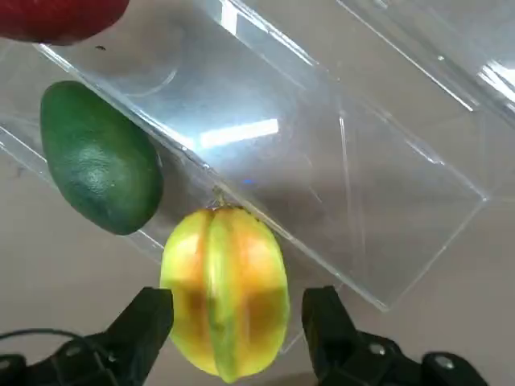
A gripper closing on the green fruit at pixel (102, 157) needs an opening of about 5.5 centimeters.
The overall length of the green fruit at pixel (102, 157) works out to 8.1 centimeters.
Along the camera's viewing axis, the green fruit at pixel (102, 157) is 16.2 centimeters out.
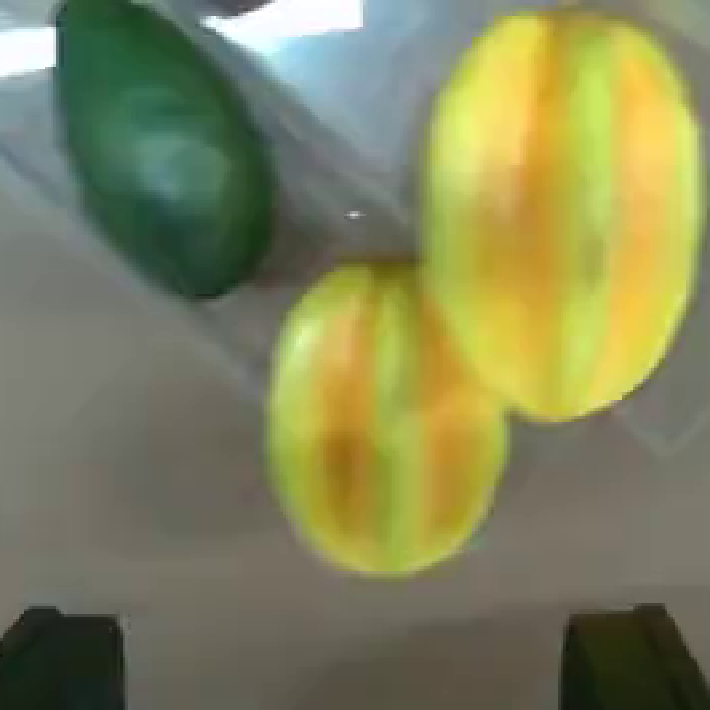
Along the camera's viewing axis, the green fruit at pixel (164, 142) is 29.1 centimeters out.
